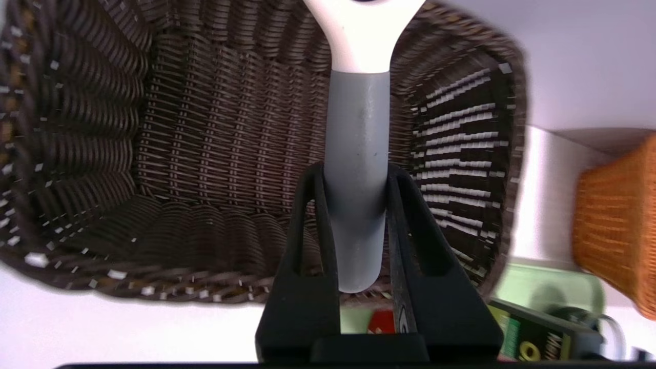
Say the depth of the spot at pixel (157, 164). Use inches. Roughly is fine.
9 inches
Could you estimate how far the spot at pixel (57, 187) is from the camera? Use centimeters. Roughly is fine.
16 centimeters
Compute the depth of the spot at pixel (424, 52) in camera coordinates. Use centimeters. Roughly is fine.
25 centimeters
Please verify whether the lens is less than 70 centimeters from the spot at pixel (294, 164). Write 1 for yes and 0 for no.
1
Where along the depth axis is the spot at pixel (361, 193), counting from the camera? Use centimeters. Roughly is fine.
11 centimeters
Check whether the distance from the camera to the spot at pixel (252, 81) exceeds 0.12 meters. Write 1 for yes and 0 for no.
1
